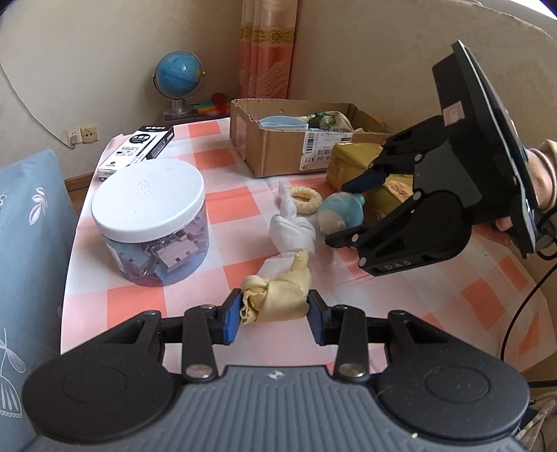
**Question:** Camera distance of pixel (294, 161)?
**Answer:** 326 mm

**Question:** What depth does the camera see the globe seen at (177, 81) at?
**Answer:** 858 mm

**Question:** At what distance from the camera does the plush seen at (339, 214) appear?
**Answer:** 240 mm

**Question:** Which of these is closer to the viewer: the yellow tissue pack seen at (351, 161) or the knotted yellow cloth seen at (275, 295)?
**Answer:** the knotted yellow cloth

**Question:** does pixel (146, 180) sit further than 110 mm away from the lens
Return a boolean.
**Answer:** true

